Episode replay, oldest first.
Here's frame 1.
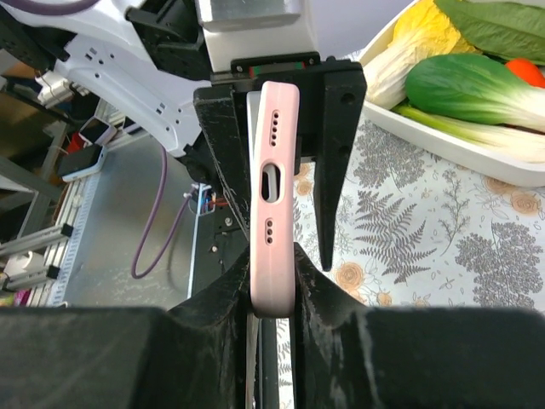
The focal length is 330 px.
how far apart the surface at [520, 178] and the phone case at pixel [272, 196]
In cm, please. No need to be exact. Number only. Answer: 41
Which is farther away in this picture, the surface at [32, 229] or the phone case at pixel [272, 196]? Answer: surface at [32, 229]
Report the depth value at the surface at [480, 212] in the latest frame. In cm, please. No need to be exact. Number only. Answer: 43
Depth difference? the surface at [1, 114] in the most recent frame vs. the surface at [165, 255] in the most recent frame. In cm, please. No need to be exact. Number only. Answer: 181
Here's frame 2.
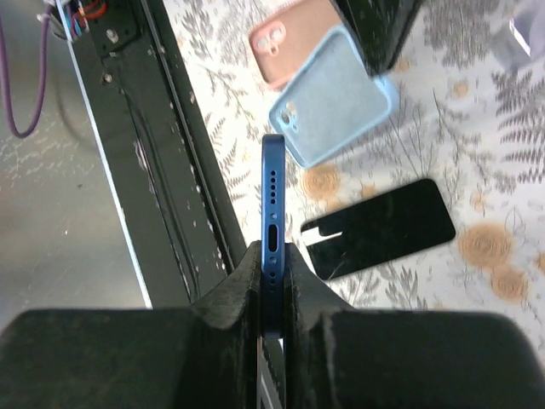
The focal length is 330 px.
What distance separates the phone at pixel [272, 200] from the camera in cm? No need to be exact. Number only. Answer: 11
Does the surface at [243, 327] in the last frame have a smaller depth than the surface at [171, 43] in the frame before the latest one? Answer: Yep
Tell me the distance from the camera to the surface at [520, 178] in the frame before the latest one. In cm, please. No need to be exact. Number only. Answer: 39
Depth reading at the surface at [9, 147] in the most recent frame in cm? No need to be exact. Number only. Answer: 51
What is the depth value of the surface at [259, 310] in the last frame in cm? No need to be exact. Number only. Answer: 11
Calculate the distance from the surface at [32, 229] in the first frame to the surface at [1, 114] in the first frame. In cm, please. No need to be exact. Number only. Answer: 106
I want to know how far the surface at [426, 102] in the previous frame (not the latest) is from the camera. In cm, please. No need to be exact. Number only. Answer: 48
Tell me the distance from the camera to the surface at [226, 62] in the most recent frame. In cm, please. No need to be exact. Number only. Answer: 40
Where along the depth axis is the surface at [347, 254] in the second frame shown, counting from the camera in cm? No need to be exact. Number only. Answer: 35
